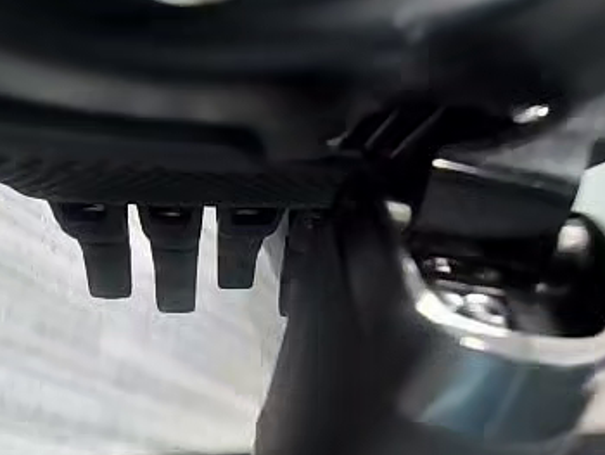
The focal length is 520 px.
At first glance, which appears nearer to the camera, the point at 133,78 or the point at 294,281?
the point at 133,78

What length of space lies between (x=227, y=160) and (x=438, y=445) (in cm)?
4.4

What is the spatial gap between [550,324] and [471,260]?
12 millimetres

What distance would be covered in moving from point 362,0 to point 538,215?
3.3cm

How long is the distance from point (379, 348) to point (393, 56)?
3.2cm

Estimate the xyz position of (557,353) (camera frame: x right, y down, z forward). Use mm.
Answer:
(28, 14, 60)

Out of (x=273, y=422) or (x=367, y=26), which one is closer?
(x=367, y=26)

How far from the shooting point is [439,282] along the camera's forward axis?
6.5 cm

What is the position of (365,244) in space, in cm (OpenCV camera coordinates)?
(0.8, 0.2, 6.5)

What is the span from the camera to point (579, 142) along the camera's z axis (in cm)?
7.0

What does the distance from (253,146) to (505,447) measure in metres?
0.047

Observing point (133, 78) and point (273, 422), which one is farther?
point (273, 422)

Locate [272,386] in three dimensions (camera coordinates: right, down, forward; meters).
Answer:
(-0.005, 0.026, 0.082)

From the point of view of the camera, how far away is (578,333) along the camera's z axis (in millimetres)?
64

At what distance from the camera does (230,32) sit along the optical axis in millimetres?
52

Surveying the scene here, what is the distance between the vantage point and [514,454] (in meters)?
0.065

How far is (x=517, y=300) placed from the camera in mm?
68

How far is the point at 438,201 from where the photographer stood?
0.066 meters

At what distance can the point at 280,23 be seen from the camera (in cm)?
5.2

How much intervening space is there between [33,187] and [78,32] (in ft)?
0.091

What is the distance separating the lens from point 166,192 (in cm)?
7.5
